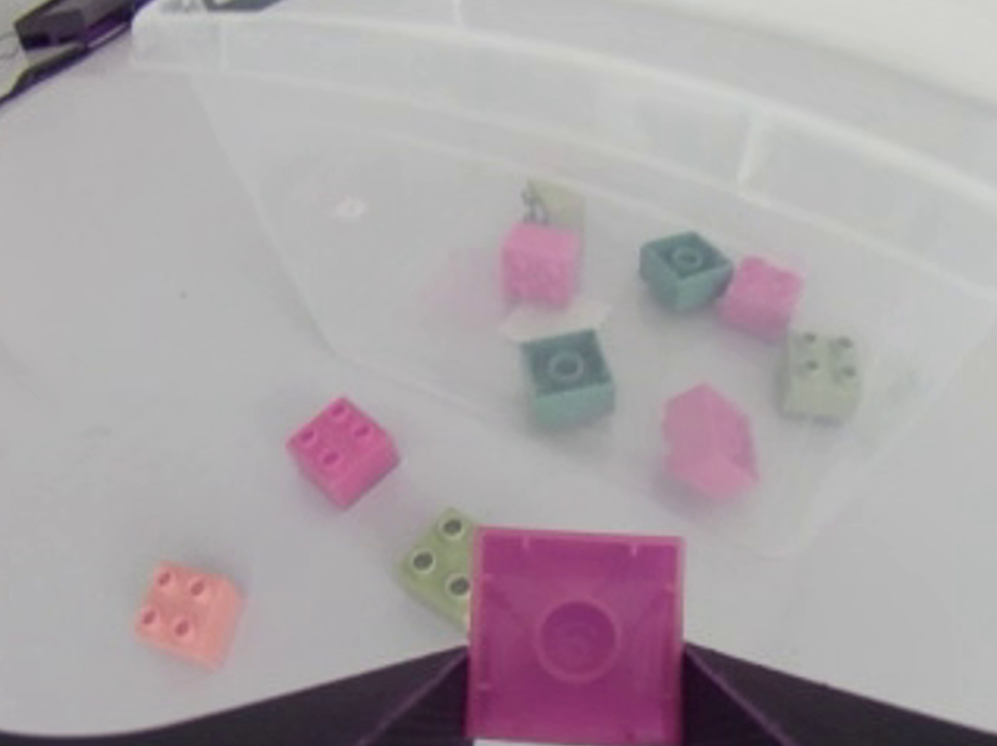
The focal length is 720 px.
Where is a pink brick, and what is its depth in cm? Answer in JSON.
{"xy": [572, 590], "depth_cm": 10.2}
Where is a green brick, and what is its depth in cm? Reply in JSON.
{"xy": [434, 572], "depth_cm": 23.2}
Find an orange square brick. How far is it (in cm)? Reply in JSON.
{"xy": [189, 609], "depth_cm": 22.3}
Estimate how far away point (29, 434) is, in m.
0.290
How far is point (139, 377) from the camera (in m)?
0.308
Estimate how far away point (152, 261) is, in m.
0.358
